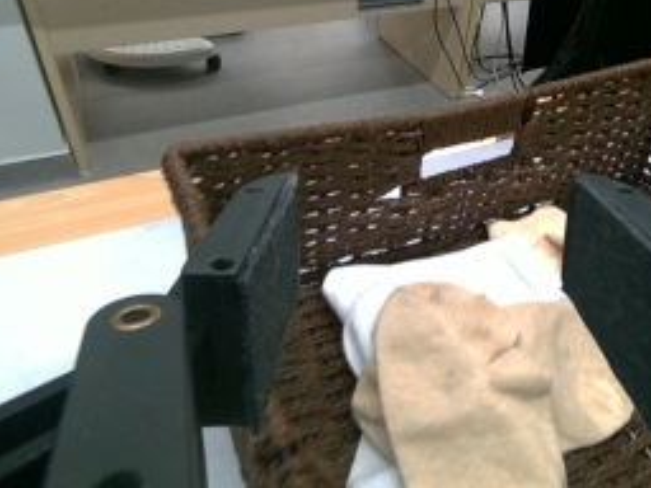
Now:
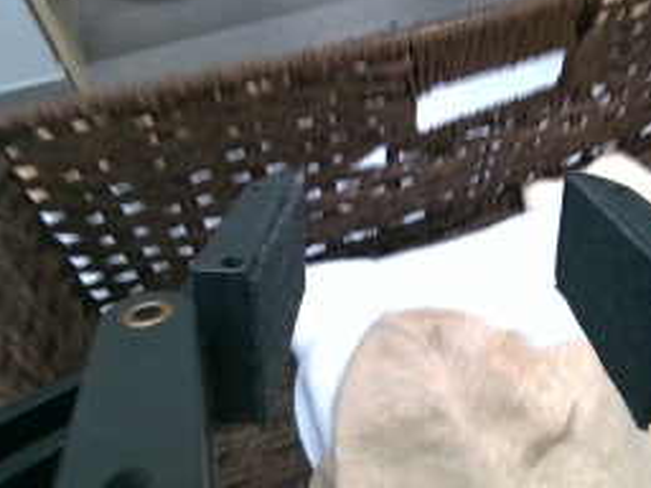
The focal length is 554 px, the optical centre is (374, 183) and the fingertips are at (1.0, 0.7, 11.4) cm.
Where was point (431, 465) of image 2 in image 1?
[436, 359]
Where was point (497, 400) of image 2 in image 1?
[473, 327]
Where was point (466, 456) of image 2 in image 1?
[456, 353]
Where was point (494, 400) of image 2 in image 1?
[472, 326]
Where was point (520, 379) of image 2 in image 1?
[487, 319]
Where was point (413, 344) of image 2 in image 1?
[421, 299]
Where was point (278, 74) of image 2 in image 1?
[345, 133]
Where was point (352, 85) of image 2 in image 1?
[384, 143]
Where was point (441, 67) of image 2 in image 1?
[438, 137]
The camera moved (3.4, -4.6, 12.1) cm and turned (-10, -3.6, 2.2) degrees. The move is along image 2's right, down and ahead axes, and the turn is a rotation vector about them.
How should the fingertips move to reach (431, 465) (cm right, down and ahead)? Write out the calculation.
In image 1: (436, 359)
Lens distortion: small
With the camera's turn undone = (436, 359) rotated by (10, 3.6, -2.2) degrees = (473, 255)
Disparity in y = 255 - 465 = -210 px
Pixels from centre = 255 - 183 = 72 px
Depth = (focal length * move down - pixels from centre * move ahead) / disparity = (554 * (-4.6) - 72 * 12.1) / (-210) = (-2548.4 - 871.2) / (-210) = -3419.6 / (-210) = 16.3 cm
Right of the camera = (x - centre x) * depth / focal length = (431 - 374) * 16.3 / 554 = 1.7 cm
Down from the camera = (y - centre y) * depth / focal length = (465 - 183) * 16.3 / 554 = 8.3 cm
From the fingertips = (right, down, depth) - fingertips = (1.7, 8.3, 16.3) - (1.0, 0.7, 11.4) = (0.7, 7.6, 4.9) cm
Would the fingertips close on that exact spot? no
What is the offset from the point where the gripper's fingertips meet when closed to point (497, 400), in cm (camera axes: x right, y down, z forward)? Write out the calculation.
In image 1: (473, 327)
Lens distortion: small
With the camera's turn undone = (473, 327) rotated by (10, 3.6, -2.2) degrees = (510, 224)
Disparity in y = 224 - 400 = -176 px
Pixels from centre = 224 - 183 = 41 px
Depth = (focal length * move down - pixels from centre * move ahead) / disparity = (554 * (-4.6) - 41 * 12.1) / (-176) = (-2548.4 - 496.1) / (-176) = -3044.5 / (-176) = 17.3 cm
Right of the camera = (x - centre x) * depth / focal length = (497 - 374) * 17.3 / 554 = 3.8 cm
Down from the camera = (y - centre y) * depth / focal length = (400 - 183) * 17.3 / 554 = 6.8 cm
From the fingertips = (right, down, depth) - fingertips = (3.8, 6.8, 17.3) - (1.0, 0.7, 11.4) = (2.8, 6.1, 5.9) cm
Would the fingertips close on that exact spot? no
